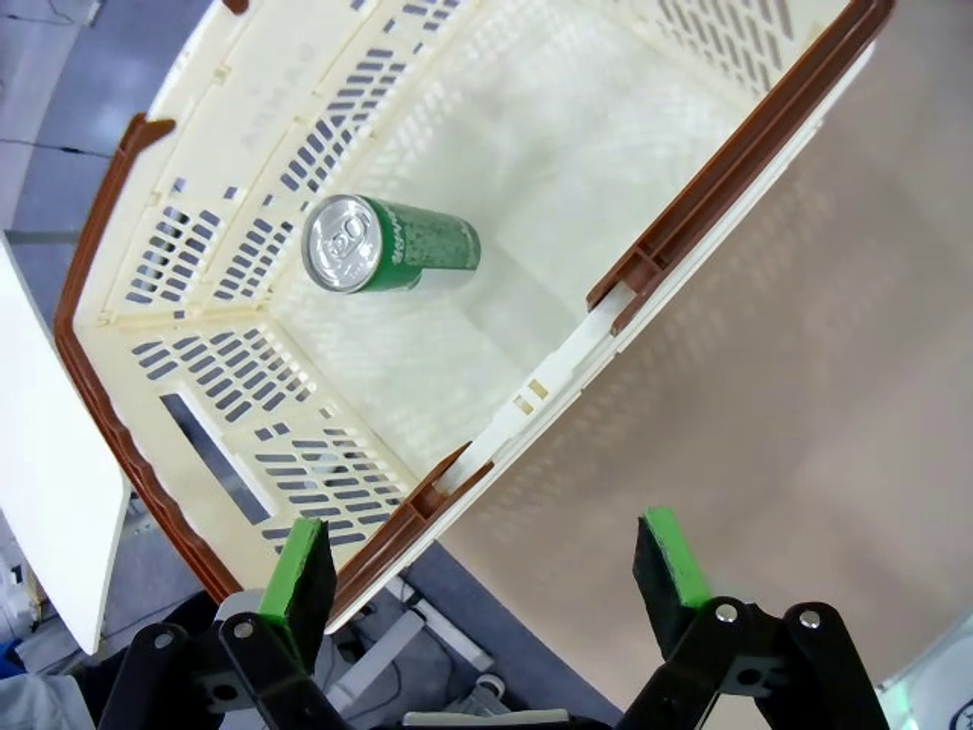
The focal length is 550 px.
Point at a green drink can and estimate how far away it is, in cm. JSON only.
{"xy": [367, 244], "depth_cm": 26.5}
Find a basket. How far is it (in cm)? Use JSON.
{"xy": [602, 136], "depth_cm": 33.8}
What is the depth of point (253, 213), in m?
0.354
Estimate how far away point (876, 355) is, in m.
0.295
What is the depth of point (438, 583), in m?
1.492
